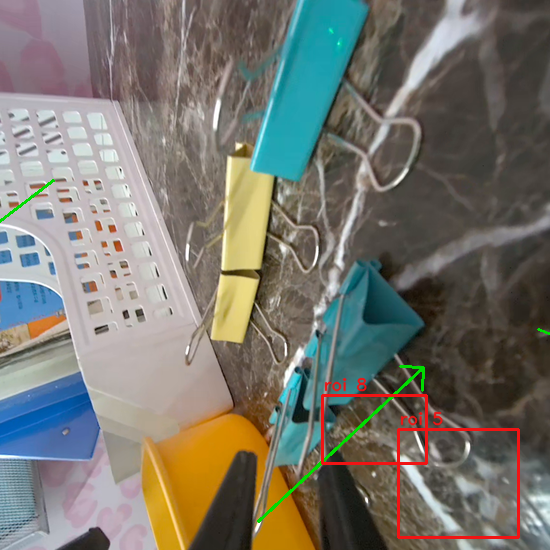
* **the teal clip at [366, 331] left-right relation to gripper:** Right.
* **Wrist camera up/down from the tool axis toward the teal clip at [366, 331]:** Up.
